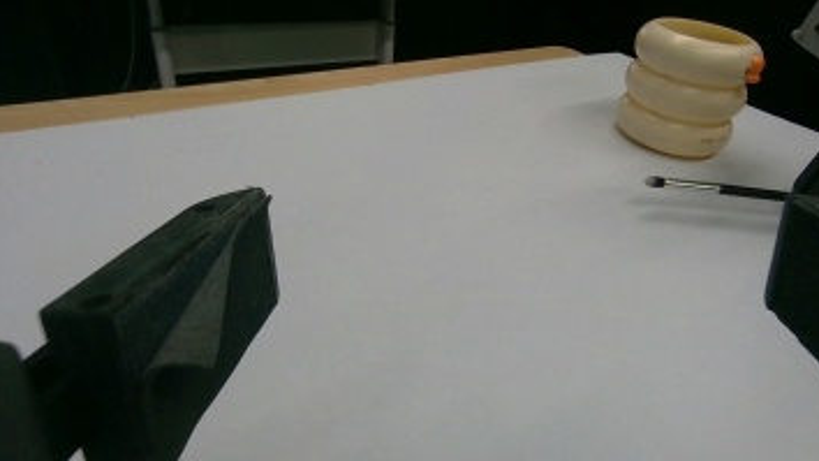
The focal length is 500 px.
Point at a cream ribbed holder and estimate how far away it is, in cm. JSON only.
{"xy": [692, 70], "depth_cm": 39.2}
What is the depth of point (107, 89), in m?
1.504
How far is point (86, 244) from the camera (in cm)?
25.6
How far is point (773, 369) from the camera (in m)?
0.244
